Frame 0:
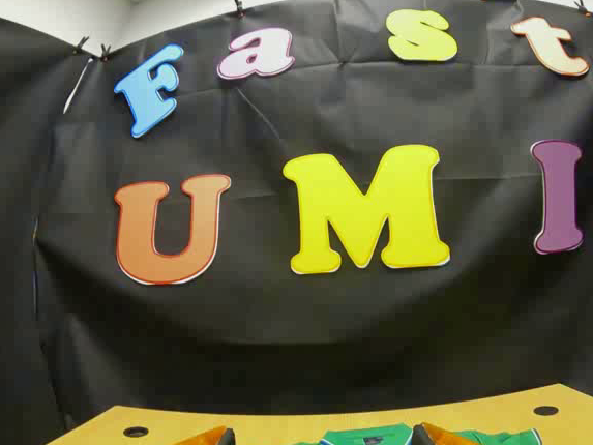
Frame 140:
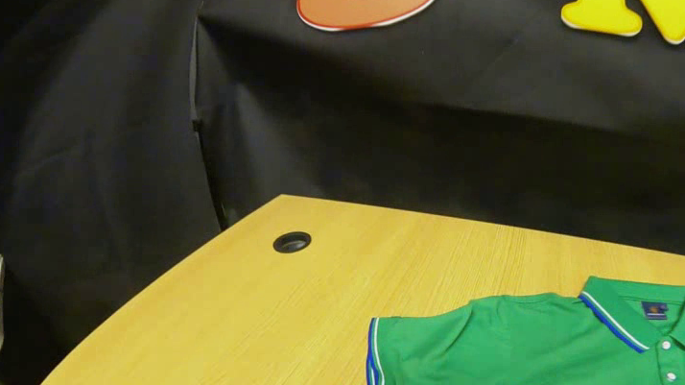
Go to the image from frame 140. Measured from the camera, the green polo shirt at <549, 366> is 16.2 cm away.
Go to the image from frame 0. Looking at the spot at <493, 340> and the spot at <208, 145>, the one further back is the spot at <208, 145>.
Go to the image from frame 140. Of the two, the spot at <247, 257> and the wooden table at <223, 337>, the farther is the spot at <247, 257>.
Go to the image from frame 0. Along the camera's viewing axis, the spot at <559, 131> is 71.0 cm out.
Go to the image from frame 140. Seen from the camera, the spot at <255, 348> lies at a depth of 26.9 cm.
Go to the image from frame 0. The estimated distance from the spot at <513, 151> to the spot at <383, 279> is 52.3 cm.
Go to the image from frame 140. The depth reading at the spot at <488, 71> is 37.4 cm.
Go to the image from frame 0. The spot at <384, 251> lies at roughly 71.3 cm from the camera.
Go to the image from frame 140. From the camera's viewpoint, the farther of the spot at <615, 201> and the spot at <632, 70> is the spot at <615, 201>.
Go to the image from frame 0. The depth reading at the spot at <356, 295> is 70.1 cm.
